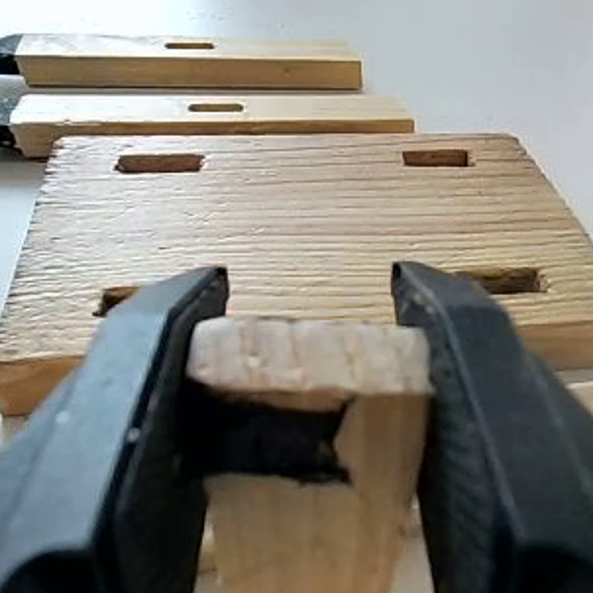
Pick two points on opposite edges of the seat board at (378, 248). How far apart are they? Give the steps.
True span ≈ 20.1 cm
Endpoints: (12, 279), (584, 231)
Span in pixels = √((584 - 12)² + (279 - 231)²) = 574 px
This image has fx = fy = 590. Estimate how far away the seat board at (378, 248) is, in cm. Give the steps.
Distance from the camera = focal length · true span / span in pixels = 590 · 20.1 / 574 = 20.7 cm
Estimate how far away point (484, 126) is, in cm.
32.4
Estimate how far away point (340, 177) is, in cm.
23.6
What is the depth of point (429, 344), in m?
0.076
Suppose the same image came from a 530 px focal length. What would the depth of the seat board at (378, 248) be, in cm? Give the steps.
Distance from the camera = focal length · true span / span in pixels = 530 · 20.1 / 574 = 18.6 cm
